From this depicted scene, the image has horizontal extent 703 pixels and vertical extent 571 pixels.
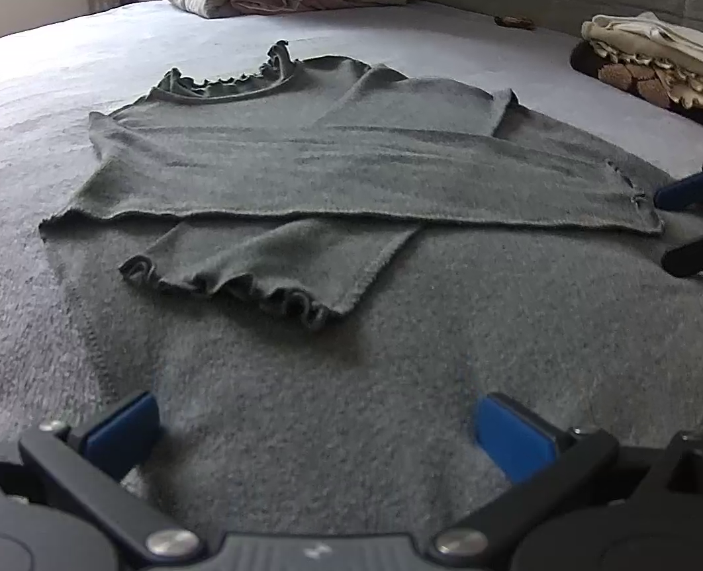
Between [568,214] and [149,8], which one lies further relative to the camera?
[149,8]

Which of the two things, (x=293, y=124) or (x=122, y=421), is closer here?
(x=122, y=421)

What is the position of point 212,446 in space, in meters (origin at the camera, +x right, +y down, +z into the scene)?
(-0.039, 0.046, 0.132)

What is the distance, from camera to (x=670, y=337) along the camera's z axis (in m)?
0.17

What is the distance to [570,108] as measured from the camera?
43.8 centimetres

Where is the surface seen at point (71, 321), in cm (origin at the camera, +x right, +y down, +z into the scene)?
(-10.8, 1.4, 17.0)

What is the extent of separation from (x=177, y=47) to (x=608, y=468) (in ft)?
2.35

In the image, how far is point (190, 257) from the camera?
0.20m

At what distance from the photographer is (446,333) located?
176mm

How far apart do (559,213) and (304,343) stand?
0.16 meters

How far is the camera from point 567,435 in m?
0.10

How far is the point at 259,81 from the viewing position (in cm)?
42.6

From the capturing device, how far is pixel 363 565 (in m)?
0.06

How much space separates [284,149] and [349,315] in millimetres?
159

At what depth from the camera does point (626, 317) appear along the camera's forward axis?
0.18 meters

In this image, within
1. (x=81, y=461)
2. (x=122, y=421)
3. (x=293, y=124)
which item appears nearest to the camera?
(x=81, y=461)

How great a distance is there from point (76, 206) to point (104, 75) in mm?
395

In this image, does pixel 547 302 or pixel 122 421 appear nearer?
pixel 122 421

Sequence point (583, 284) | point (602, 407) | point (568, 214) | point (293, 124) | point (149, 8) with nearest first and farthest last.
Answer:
point (602, 407) < point (583, 284) < point (568, 214) < point (293, 124) < point (149, 8)

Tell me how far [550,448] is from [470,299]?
0.10 m

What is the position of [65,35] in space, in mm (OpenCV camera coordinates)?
(-633, -565, 870)

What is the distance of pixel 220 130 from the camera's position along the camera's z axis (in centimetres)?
33.0

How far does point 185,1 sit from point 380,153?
963 millimetres
